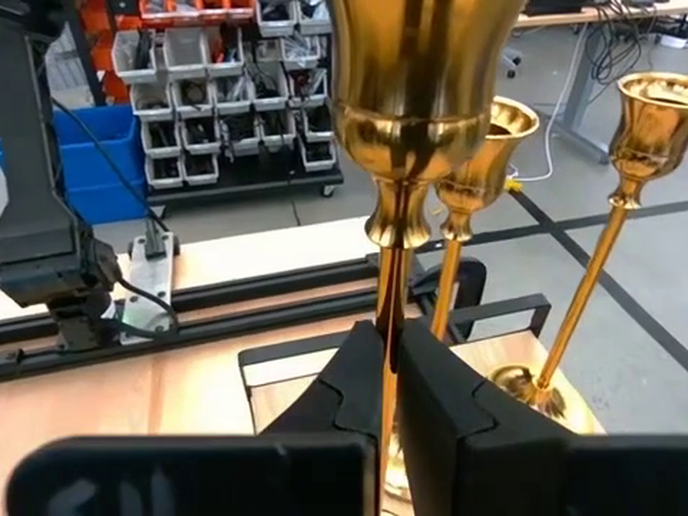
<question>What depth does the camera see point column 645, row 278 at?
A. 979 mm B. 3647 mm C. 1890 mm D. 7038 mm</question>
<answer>C. 1890 mm</answer>
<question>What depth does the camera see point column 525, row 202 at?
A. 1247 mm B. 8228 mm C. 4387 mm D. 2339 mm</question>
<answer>D. 2339 mm</answer>
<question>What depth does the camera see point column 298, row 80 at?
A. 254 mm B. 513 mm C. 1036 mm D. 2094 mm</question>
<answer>D. 2094 mm</answer>
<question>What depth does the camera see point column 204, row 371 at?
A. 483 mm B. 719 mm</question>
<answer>A. 483 mm</answer>
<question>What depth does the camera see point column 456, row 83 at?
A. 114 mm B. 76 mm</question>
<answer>B. 76 mm</answer>
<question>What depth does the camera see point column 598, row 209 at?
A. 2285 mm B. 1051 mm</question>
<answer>A. 2285 mm</answer>
